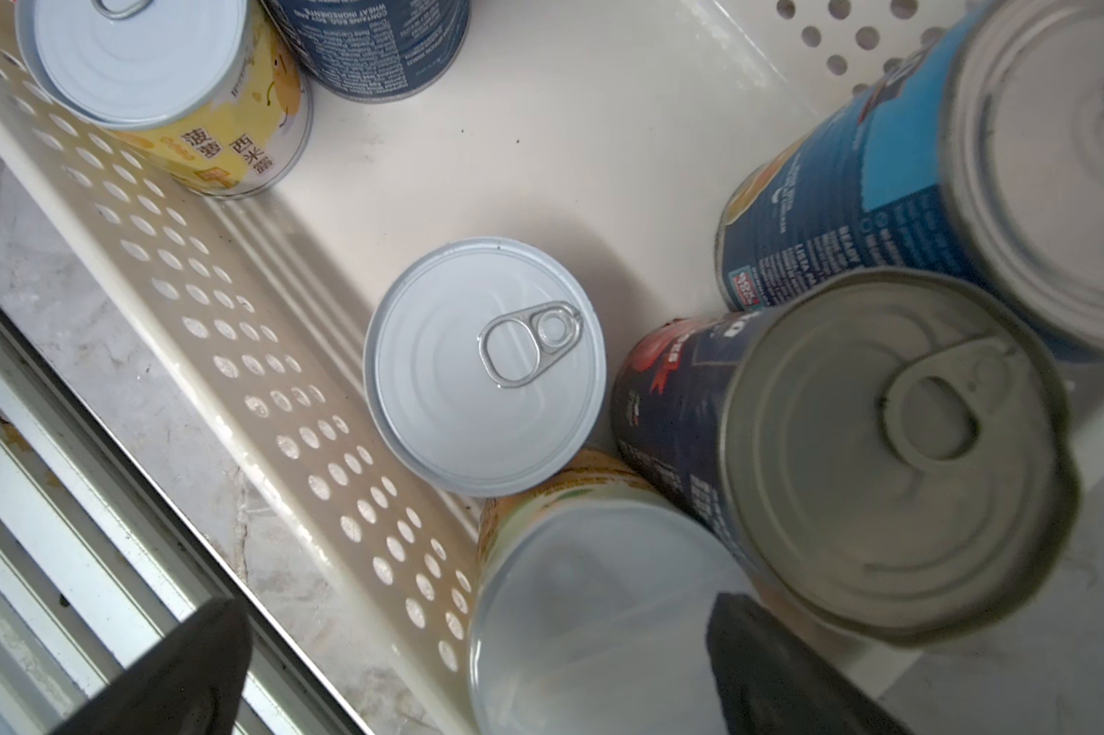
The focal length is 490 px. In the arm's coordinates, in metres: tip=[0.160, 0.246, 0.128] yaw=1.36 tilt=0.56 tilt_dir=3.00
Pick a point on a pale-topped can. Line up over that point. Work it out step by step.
Pale-topped can: at (596, 632)
Going straight down, the gripper lands at: (490, 569)
Gap right in the picture ≈ 0.026 m
Gap up in the picture ≈ -0.013 m
Picture right, in the arm's axes = (cos(yaw), sin(yaw)) = (cos(1.36), sin(1.36)) = (0.209, 0.978)
Picture up, in the arm's axes = (-sin(yaw), cos(yaw)) = (-0.978, 0.209)
Move = gap right * picture right + gap up * picture up = 0.026 * (0.209, 0.978) + (-0.013) * (-0.978, 0.209) = (0.018, 0.023) m
Target = tip + move = (0.160, 0.246) + (0.018, 0.023) = (0.178, 0.269) m
Length of the move = sqrt(0.018^2 + 0.023^2) = 0.029 m
Lined up before the move (within 0.02 m)? 0.029 >= 0.02, so no
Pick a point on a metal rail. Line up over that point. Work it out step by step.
Metal rail: at (41, 513)
Going straight down, the gripper lands at: (490, 569)
Gap right in the picture ≈ -0.200 m
Gap up in the picture ≈ -0.009 m, after correcting for the viewing angle (in raw pixels, the point is above the landing spot)
Picture right, in the arm's axes = (cos(yaw), sin(yaw)) = (cos(1.36), sin(1.36)) = (0.209, 0.978)
Picture up, in the arm's axes = (-sin(yaw), cos(yaw)) = (-0.978, 0.209)
Move = gap right * picture right + gap up * picture up = -0.200 * (0.209, 0.978) + (-0.009) * (-0.978, 0.209) = (-0.033, -0.197) m
Target = tip + move = (0.160, 0.246) + (-0.033, -0.197) = (0.127, 0.049) m
Length of the move = sqrt((-0.033)^2 + (-0.197)^2) = 0.200 m
Lined up before the move (within 0.02 m)? 0.200 >= 0.02, so no
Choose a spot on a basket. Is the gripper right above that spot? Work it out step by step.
Basket: at (248, 331)
Going straight down, the gripper lands at: (490, 569)
Gap right in the picture ≈ -0.090 m
Gap up in the picture ≈ 0.062 m
Picture right, in the arm's axes = (cos(yaw), sin(yaw)) = (cos(1.36), sin(1.36)) = (0.209, 0.978)
Picture up, in the arm's axes = (-sin(yaw), cos(yaw)) = (-0.978, 0.209)
Move = gap right * picture right + gap up * picture up = -0.090 * (0.209, 0.978) + 0.062 * (-0.978, 0.209) = (-0.079, -0.075) m
Target = tip + move = (0.160, 0.246) + (-0.079, -0.075) = (0.081, 0.171) m
Length of the move = sqrt((-0.079)^2 + (-0.075)^2) = 0.109 m
Lined up (within 0.02 m)? 0.109 >= 0.02, so no
